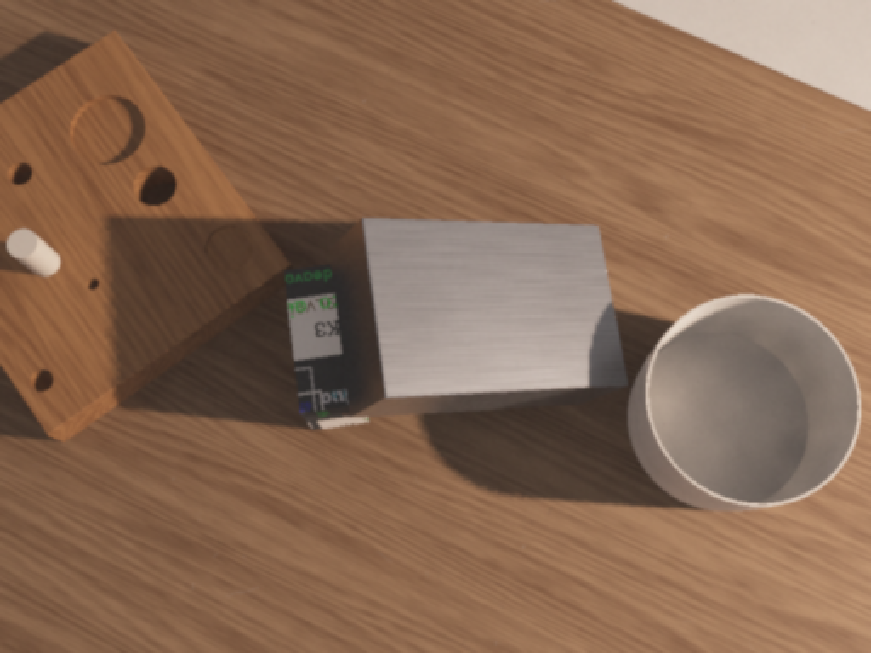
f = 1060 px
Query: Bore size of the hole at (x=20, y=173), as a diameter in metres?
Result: 0.014
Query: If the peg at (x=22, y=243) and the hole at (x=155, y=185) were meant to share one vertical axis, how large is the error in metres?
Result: 0.075
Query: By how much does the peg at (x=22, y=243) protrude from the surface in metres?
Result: 0.034
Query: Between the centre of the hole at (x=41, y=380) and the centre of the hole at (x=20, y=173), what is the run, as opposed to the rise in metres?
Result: 0.124
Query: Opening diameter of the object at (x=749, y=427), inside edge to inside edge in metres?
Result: 0.105
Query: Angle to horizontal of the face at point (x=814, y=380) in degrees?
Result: 87
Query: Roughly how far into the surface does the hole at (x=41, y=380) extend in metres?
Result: 0.010
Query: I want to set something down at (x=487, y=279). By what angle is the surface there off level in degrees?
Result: 26
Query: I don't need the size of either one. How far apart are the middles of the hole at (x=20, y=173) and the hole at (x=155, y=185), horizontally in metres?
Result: 0.079
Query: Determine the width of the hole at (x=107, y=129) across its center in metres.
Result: 0.044
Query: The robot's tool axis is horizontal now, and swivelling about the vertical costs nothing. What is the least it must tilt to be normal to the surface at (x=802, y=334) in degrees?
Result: 1
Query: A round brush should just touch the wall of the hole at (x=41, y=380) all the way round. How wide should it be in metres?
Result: 0.013
